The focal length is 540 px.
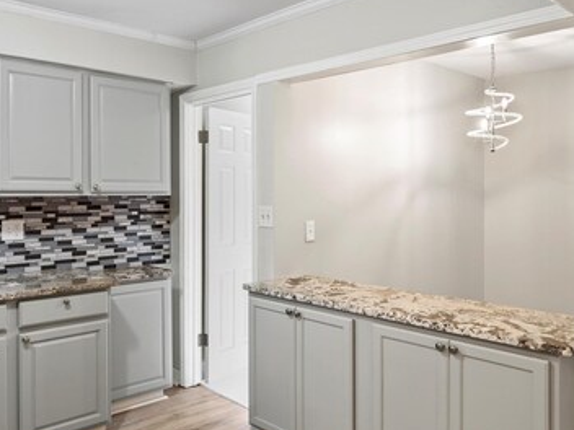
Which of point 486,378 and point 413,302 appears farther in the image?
point 413,302

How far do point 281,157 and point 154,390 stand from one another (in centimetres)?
177

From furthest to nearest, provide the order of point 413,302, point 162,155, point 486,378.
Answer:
point 162,155 > point 413,302 > point 486,378

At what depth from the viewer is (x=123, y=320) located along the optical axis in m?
3.38

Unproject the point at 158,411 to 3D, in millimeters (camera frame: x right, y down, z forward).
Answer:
(-826, 1250, 3441)

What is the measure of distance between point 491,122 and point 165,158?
2486 millimetres

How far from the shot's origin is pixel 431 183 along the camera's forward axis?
175 inches

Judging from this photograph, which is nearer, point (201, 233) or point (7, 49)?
point (7, 49)

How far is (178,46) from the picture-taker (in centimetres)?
361

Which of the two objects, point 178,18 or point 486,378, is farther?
point 178,18

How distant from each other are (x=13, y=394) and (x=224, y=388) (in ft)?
5.10

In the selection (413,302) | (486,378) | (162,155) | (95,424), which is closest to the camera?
(486,378)

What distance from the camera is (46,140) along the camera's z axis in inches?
118

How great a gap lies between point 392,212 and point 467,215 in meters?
1.21

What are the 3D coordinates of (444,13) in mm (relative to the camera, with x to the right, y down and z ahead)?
(696, -902, 2409)

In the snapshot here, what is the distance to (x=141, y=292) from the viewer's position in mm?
3467

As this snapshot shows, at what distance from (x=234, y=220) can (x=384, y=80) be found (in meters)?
1.53

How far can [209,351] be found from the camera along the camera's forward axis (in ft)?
13.0

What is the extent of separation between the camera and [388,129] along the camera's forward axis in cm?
403

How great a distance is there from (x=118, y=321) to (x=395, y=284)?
1997 mm

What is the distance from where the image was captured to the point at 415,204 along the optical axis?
168 inches

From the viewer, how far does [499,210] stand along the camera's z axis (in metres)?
5.12

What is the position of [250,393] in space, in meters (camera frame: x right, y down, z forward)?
(-0.21, 0.99, 3.04)
